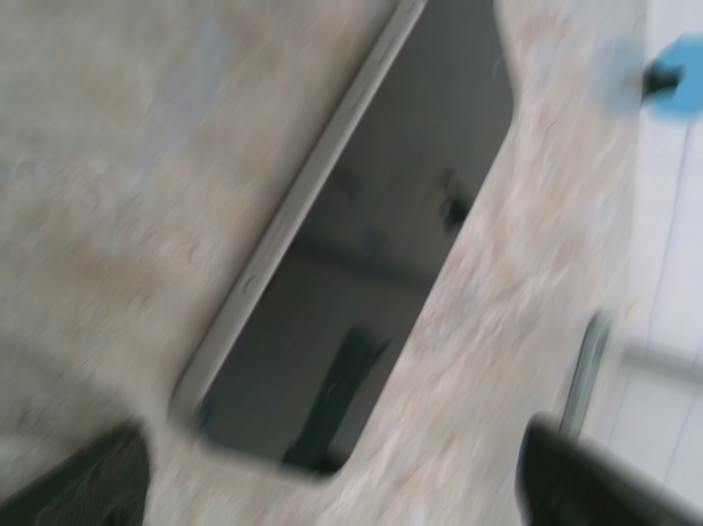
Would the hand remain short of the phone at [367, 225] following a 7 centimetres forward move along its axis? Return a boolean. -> False
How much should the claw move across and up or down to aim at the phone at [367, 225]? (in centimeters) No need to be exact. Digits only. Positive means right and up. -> (+1, +3)
